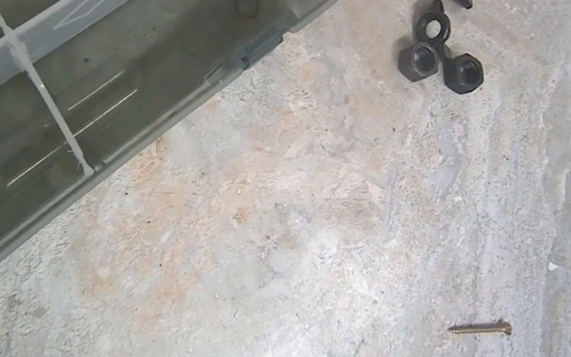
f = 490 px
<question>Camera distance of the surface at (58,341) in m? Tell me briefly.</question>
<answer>Maybe 0.24 meters.</answer>
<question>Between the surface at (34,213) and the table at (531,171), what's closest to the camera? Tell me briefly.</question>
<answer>The surface at (34,213), it seems.</answer>
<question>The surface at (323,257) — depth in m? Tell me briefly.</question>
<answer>Close to 0.30 meters.</answer>
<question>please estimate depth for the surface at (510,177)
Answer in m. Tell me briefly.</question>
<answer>Looks like 0.35 meters.</answer>
